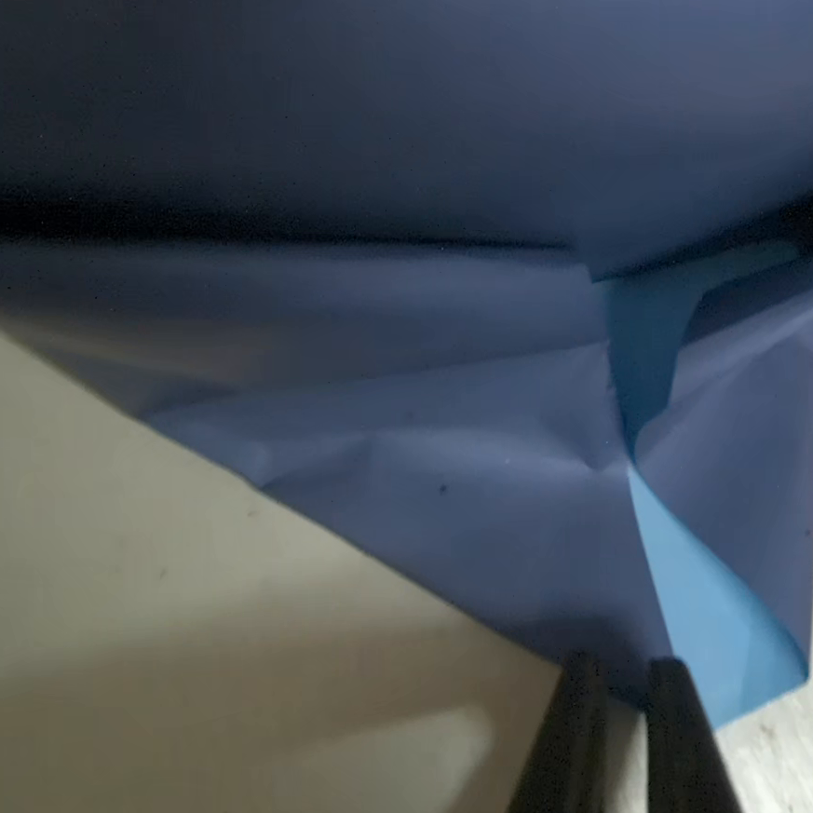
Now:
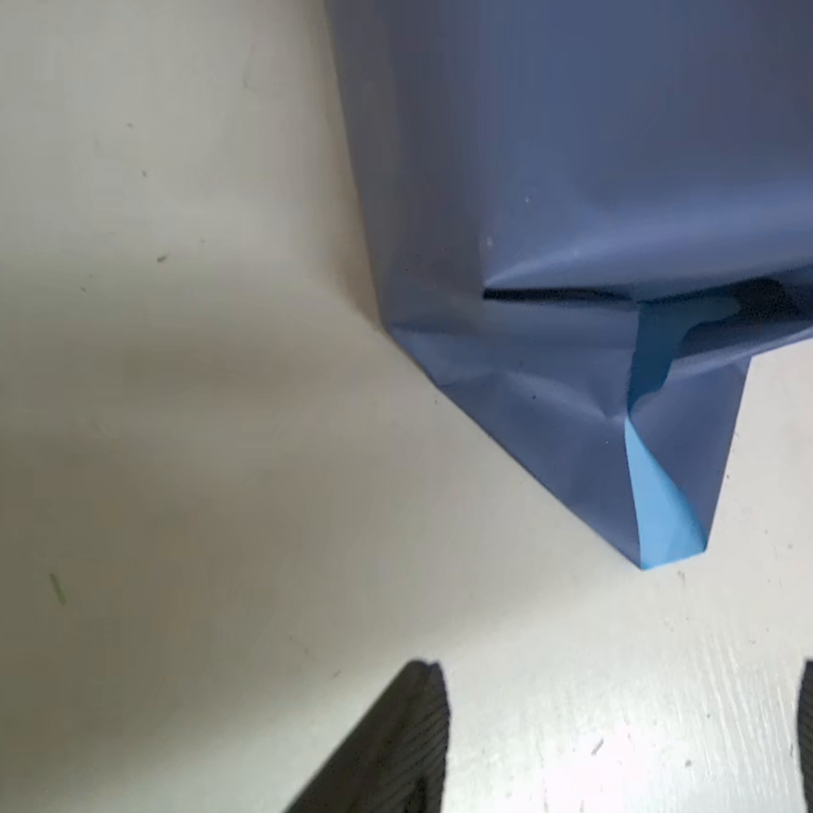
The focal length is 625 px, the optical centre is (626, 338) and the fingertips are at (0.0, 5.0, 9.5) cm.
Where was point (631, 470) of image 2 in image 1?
[652, 560]
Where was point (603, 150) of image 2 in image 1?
out of view
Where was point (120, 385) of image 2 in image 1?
out of view
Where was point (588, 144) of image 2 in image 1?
out of view
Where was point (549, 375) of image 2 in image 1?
[467, 423]
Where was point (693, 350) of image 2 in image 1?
[718, 324]
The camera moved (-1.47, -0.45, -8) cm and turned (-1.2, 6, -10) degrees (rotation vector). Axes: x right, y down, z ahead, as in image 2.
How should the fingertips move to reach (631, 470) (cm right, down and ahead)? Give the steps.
Same point in image 1: (652, 560)
Lens distortion: small
Without the rotation = (652, 560) rotated by (1.2, -6, 10) degrees = (549, 542)
Disparity in x = 549 - 631 = -82 px
Pixels from centre = 549 - 626 = -77 px
Depth = (focal length × move right - pixels from centre × move ahead) / disparity = (625 × (-1.47) - (-77) × (-8)) / (-82) = (-918.75 - 616) / (-82) = -1534.75 / (-82) = 18.7 cm
Right of the camera ≈ 0.2 cm
Down from the camera ≈ 3.7 cm
Offset = (right, down, depth) - fingertips = (0.2, 3.7, 18.7) - (0.0, 5.0, 9.5) = (0.2, -1.3, 9.2) cm
Between the fingers? no
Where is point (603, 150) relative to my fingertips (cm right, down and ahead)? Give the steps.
Same point in image 1: out of view, so can't triangulate
Depth ≈ 11.4 cm
Right of the camera ≈ -0.4 cm
Down from the camera ≈ -3.2 cm
Offset = (right, down, depth) - fingertips = (-0.4, -3.2, 11.4) - (0.0, 5.0, 9.5) = (-0.4, -8.2, 1.9) cm
Between the fingers? no
